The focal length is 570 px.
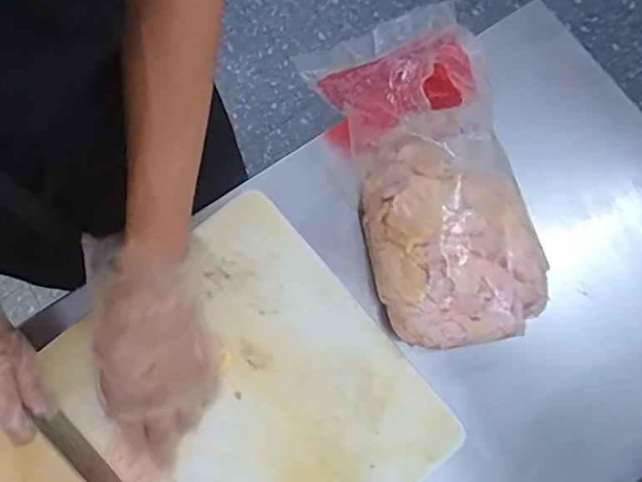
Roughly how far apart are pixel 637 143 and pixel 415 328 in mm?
288

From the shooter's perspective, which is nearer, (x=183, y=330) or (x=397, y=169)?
(x=183, y=330)

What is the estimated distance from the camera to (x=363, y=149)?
53.6 centimetres

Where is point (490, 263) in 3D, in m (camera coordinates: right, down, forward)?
(0.141, 0.019, 0.518)

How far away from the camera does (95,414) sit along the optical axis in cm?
47.3

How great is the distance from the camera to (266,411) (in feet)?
1.636

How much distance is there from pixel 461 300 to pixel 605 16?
1.567 meters

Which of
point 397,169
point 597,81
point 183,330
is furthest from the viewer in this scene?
point 597,81

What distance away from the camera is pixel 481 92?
22.49 inches

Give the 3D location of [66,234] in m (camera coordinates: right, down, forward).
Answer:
(-0.246, -0.006, 0.516)

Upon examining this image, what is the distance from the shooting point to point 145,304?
1.310 feet

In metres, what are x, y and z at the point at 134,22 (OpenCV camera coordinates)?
(-0.122, -0.143, 0.353)

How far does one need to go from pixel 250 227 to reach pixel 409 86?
0.624 feet

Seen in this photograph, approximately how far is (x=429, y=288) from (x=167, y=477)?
27.4 cm

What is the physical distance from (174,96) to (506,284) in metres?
0.323

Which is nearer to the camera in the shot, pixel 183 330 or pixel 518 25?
pixel 183 330

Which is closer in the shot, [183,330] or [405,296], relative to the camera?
[183,330]

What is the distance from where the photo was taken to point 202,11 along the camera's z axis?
13.89 inches

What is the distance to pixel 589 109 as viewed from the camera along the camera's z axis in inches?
24.20

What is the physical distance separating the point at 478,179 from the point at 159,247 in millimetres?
294

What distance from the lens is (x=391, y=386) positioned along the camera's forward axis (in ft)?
1.709

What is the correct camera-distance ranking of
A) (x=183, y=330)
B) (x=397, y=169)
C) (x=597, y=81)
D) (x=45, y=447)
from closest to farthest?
(x=183, y=330), (x=45, y=447), (x=397, y=169), (x=597, y=81)

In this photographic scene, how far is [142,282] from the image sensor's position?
1.313 ft
